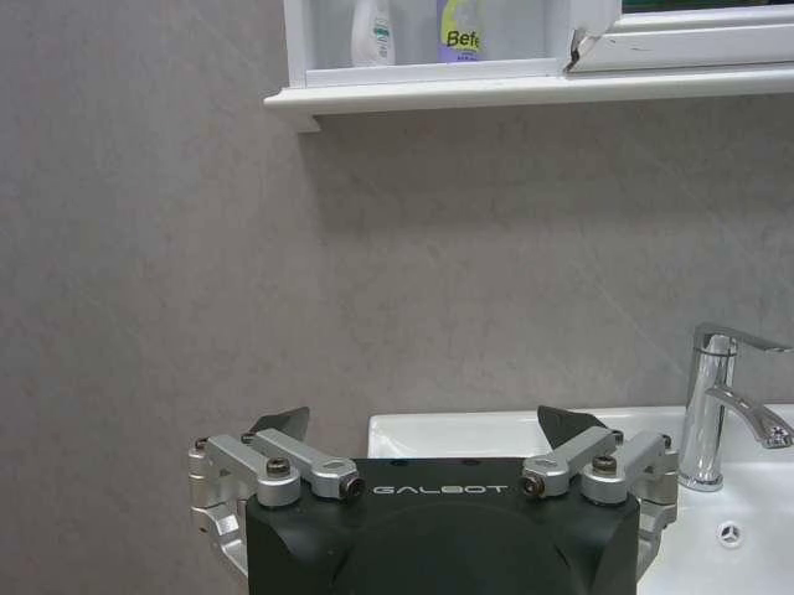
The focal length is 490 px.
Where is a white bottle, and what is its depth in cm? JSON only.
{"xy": [370, 42], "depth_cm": 49.3}
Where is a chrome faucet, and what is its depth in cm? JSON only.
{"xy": [717, 343], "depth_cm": 52.1}
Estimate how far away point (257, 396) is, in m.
0.655
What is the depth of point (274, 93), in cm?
58.0
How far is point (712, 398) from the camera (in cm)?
53.5
